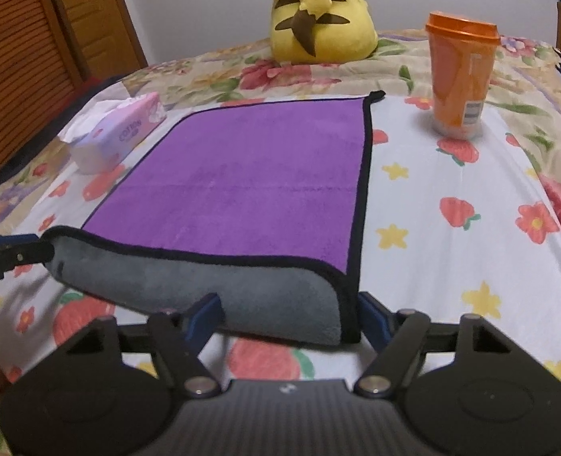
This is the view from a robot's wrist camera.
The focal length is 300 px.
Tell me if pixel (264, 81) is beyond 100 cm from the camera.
No
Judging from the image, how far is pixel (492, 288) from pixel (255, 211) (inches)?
7.4 in
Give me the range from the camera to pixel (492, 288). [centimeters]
15.4 cm
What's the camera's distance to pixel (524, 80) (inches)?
15.9 in
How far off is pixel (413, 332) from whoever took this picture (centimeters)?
7.9 cm
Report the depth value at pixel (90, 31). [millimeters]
1137 mm
